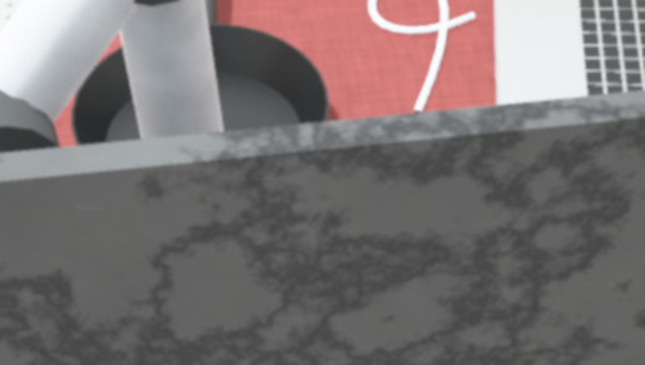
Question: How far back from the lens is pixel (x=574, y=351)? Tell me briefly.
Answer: The depth is 0.89 m.

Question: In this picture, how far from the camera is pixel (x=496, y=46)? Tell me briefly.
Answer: Roughly 1.48 m from the viewpoint.

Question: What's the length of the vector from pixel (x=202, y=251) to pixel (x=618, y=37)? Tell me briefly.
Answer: I get 0.80 m.

